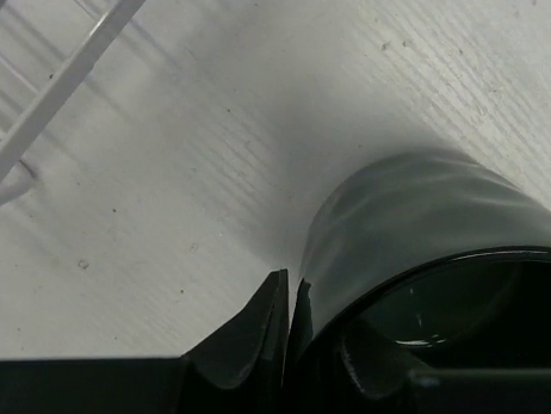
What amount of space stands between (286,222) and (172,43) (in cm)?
7.5

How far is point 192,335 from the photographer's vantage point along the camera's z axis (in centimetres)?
8.7

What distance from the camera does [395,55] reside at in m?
0.154

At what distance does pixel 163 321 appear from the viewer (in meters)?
0.202

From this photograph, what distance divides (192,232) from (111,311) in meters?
0.054

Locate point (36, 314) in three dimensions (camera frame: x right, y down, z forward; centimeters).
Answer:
(-10.3, 4.6, 20.7)

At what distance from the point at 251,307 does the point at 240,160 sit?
77 millimetres

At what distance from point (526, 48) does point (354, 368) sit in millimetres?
128

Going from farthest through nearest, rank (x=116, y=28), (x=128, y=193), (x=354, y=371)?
(x=128, y=193), (x=116, y=28), (x=354, y=371)

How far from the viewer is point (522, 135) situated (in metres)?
0.159

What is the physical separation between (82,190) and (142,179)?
2.4cm

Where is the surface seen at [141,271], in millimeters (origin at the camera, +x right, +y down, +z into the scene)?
(-54, 26, 194)

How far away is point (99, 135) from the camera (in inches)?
6.90

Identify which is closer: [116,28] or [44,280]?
[116,28]

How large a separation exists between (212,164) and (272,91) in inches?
1.37

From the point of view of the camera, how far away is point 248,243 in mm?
185

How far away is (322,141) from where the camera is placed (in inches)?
6.58

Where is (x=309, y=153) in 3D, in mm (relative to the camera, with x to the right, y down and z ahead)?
(12, -19, 169)

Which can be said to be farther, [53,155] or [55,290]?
[55,290]

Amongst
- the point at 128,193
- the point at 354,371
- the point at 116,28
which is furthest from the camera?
the point at 128,193

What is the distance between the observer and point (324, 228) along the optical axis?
0.513ft

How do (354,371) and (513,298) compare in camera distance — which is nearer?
(354,371)

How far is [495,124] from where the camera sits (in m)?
0.158
